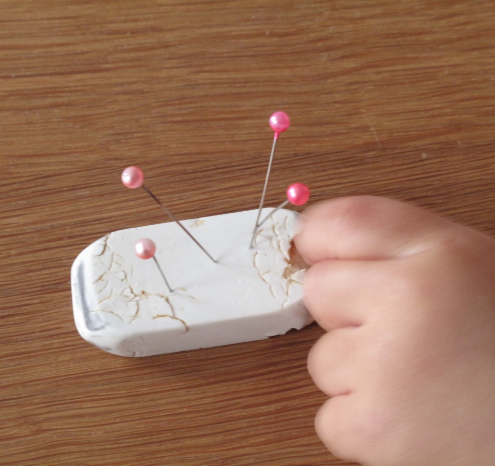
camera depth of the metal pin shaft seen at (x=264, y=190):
166 mm
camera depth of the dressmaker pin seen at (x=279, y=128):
157 mm
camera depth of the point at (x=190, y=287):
168 mm
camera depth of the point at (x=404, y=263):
155 mm
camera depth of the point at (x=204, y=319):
164 mm
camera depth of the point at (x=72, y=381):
172 mm
